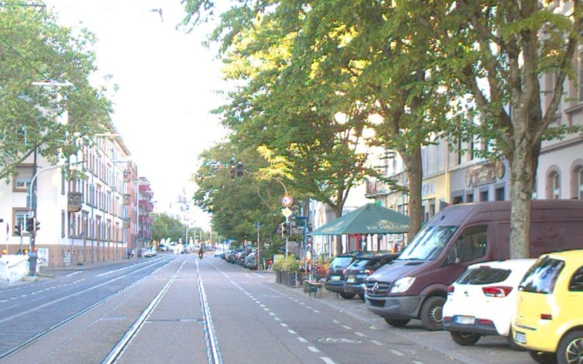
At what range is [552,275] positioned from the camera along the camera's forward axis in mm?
15139

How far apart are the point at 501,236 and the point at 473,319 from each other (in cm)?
531

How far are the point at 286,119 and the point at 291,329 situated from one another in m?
26.0

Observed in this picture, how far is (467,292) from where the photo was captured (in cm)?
1880

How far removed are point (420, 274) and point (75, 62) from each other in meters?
58.7

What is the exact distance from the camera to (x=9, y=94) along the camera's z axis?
69420 millimetres

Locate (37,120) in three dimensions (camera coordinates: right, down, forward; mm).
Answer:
(-17144, -3948, 73386)

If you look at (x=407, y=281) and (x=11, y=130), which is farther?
(x=11, y=130)

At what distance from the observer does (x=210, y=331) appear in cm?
2180

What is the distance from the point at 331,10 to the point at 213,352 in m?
10.9

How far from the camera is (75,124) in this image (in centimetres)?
7687

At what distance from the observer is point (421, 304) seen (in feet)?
74.6

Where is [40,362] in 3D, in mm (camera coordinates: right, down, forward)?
(-3470, 2371, 14896)

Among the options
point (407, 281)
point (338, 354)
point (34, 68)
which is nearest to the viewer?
point (338, 354)

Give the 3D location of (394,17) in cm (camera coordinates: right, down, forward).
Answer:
(202, -308, 2207)

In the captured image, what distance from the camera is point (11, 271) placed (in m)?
51.7

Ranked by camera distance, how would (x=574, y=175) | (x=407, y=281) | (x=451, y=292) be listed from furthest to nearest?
(x=574, y=175) → (x=407, y=281) → (x=451, y=292)

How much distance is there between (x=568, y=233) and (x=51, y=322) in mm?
11300

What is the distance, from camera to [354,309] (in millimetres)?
30196

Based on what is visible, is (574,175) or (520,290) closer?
(520,290)

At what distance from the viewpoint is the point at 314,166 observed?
2057 inches

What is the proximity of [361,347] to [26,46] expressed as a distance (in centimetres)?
5534
